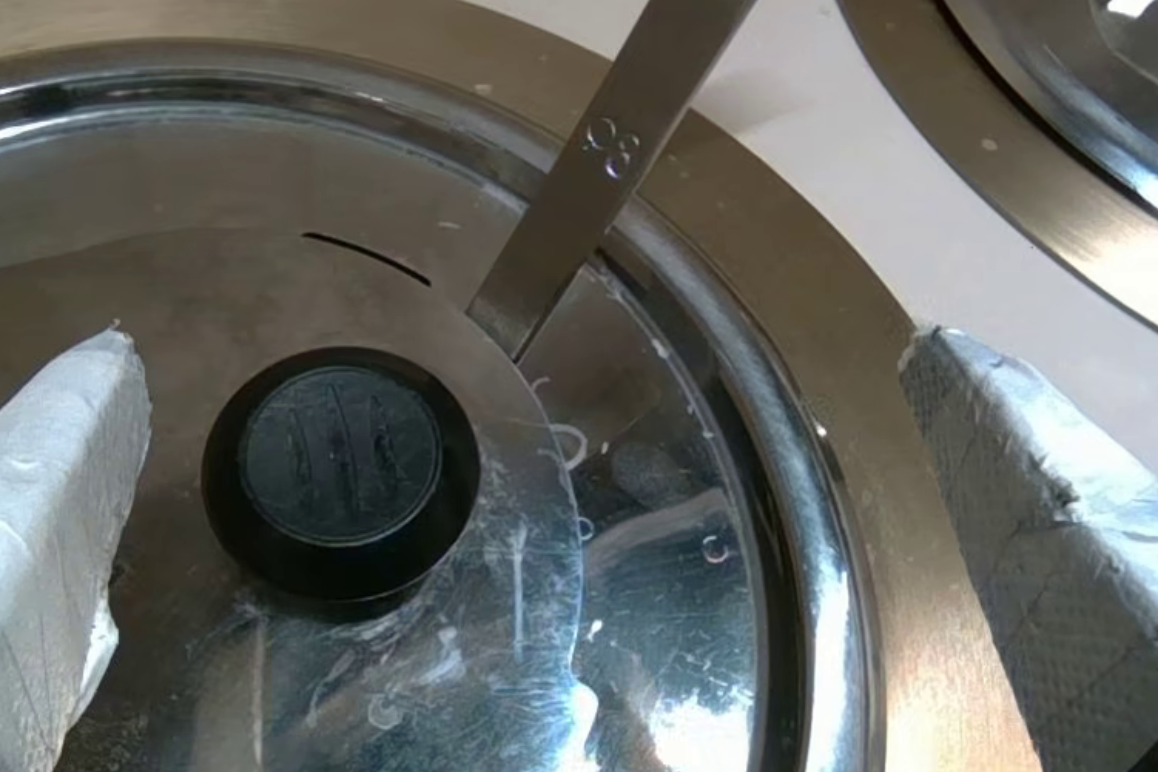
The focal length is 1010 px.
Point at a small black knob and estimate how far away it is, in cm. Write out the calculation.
Position in the image: (341, 463)
Edge pixels: (231, 399), (450, 545)
Size in pixels = √((450 - 231)² + (545 - 399)²) = 263 px
True size ≈ 4.4 cm
Depth = focal length · true size / size in pixels = 1010 · 4.4 / 263 = 16.9 cm
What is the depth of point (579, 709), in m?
0.167
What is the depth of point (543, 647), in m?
0.171
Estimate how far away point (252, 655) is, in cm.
16.6
